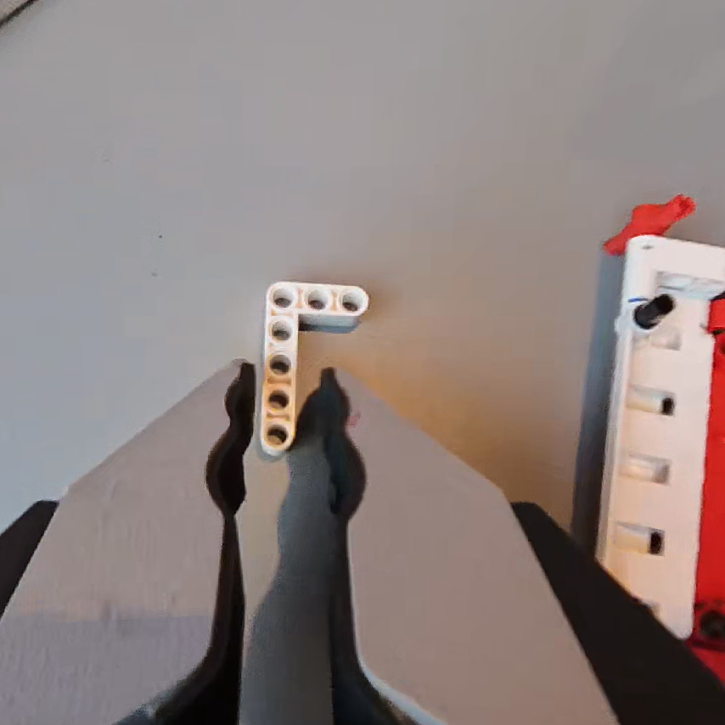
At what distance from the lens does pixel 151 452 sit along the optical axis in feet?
0.332

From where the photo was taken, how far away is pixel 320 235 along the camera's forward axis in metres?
0.173

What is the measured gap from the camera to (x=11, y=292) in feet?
0.511

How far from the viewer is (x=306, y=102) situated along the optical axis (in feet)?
0.601

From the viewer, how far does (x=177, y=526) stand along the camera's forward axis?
0.284ft

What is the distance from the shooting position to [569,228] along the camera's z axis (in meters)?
0.185

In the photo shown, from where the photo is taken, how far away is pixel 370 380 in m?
0.165

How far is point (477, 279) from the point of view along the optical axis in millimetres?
177
